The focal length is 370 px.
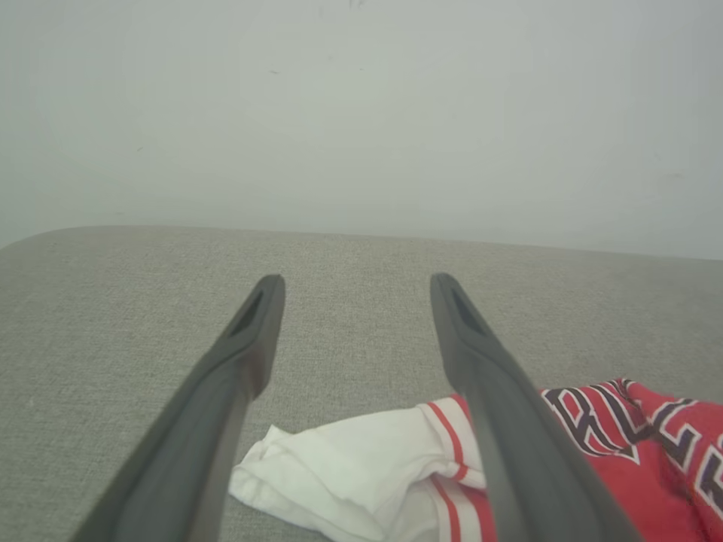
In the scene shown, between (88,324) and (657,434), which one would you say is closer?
(657,434)

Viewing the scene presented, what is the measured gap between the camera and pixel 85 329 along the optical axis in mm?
277

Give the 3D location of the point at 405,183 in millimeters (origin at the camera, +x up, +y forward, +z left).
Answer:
(139, 574, -69)

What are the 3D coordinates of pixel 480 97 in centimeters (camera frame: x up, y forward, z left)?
(24.7, 50.6, -16.9)

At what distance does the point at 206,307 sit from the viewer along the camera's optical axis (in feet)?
0.998

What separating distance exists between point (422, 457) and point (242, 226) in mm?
522

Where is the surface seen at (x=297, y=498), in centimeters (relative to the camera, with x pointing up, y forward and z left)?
(-11.0, 17.8, 3.1)

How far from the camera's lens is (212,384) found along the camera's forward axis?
0.069 m

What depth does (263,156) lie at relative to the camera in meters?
0.552

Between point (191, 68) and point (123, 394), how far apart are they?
0.443 meters

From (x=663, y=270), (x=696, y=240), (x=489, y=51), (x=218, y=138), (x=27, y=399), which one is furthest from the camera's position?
(x=696, y=240)

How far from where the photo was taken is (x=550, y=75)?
19.30 inches

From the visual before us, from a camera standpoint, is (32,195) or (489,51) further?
(32,195)

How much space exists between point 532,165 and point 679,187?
0.870 ft

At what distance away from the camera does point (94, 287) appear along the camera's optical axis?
1.055 feet

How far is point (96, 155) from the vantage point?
1.808ft

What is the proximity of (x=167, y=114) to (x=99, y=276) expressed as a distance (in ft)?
0.970

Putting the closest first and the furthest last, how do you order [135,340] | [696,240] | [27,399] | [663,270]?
[27,399] < [135,340] < [663,270] < [696,240]

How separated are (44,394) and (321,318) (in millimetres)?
185

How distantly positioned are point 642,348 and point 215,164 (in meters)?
0.574

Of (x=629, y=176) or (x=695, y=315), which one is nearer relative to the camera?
(x=695, y=315)

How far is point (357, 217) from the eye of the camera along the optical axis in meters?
0.605

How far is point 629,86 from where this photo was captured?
49.7cm
